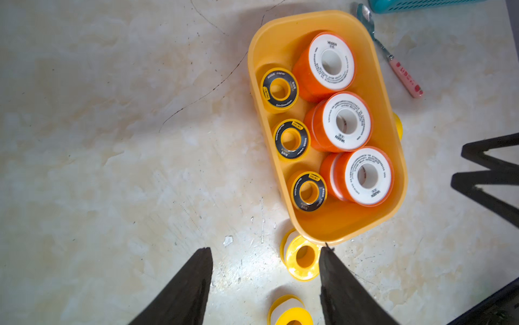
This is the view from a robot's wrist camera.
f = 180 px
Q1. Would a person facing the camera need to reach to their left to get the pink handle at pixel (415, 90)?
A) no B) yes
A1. B

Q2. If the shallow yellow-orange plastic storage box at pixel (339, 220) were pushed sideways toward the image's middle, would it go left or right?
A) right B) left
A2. B

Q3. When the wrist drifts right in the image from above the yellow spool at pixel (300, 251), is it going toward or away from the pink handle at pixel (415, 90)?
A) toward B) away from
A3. A

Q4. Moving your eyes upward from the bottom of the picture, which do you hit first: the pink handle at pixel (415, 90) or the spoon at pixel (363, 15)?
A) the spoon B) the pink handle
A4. B

